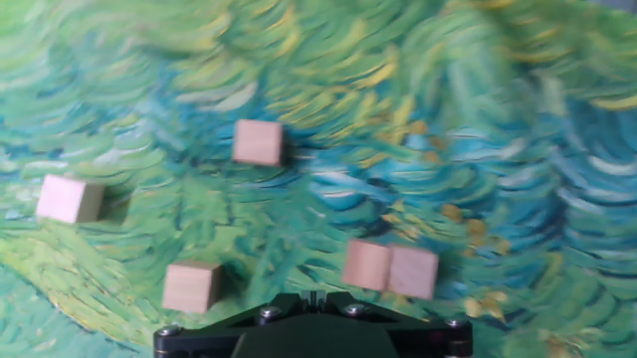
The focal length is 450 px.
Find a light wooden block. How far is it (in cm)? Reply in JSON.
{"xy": [193, 277], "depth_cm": 31.1}
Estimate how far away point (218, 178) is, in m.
0.344
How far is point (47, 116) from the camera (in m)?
0.350
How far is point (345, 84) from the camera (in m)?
0.345
